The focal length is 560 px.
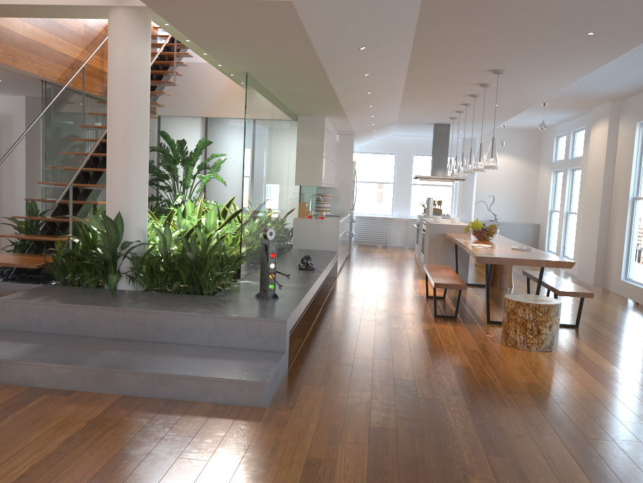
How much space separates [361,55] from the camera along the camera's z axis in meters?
4.64

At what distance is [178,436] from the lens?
2.76 meters

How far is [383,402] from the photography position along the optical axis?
333 centimetres

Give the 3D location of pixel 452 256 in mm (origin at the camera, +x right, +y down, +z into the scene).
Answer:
(1895, 223, 8058)

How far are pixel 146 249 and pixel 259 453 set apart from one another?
239cm

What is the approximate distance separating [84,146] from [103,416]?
15.8 feet

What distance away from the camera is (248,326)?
12.3ft

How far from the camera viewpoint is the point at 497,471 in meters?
2.57

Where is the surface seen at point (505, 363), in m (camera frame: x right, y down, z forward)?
(1.40, 0.93, 4.23)

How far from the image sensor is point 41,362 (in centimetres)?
330

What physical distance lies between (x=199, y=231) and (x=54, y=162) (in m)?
2.42

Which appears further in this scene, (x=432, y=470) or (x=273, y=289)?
(x=273, y=289)

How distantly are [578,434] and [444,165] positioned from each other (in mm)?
7552

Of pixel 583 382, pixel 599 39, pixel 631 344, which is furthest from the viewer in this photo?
pixel 631 344

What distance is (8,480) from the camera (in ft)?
7.53

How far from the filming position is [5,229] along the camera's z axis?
8.03 meters

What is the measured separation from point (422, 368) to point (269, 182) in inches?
120

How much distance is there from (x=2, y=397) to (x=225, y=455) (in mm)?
1456

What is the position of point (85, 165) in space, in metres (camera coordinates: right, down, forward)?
(-2.57, -0.83, 6.08)

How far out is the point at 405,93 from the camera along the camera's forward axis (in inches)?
283

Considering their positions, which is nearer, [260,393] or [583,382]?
[260,393]

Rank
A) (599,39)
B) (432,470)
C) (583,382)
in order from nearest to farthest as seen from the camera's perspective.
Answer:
(432,470)
(583,382)
(599,39)

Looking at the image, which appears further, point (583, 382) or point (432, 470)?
point (583, 382)
